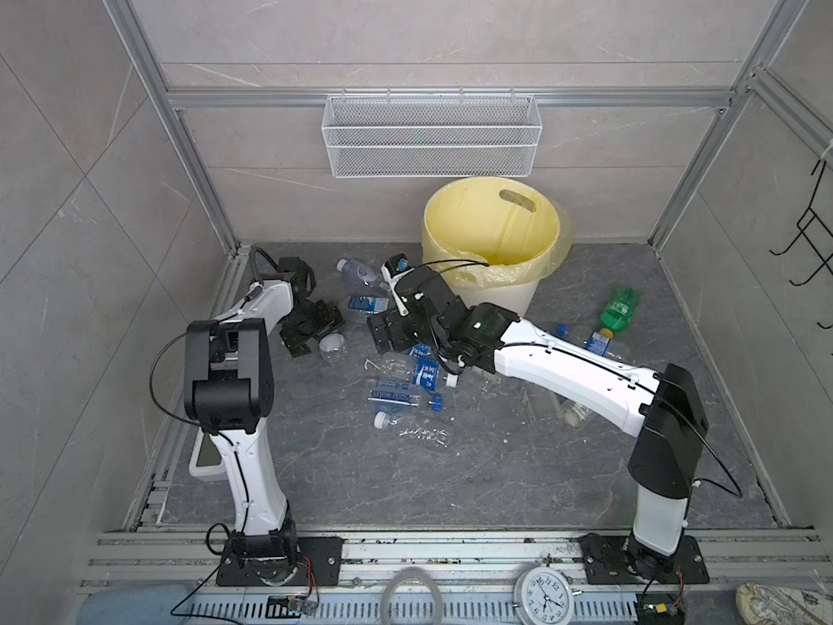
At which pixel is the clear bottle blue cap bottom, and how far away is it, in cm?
(388, 390), 88.5 cm
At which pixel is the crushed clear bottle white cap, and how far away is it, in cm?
(383, 421), 88.0 cm
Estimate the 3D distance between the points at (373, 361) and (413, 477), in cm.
26.0
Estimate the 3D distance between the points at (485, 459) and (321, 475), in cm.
31.3
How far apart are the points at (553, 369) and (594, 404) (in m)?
0.058
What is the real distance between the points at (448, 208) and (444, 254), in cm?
18.6
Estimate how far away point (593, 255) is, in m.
1.220
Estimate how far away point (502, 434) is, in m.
0.893
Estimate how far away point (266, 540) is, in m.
0.640
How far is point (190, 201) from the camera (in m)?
1.075
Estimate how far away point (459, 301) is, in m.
0.615
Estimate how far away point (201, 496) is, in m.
0.822
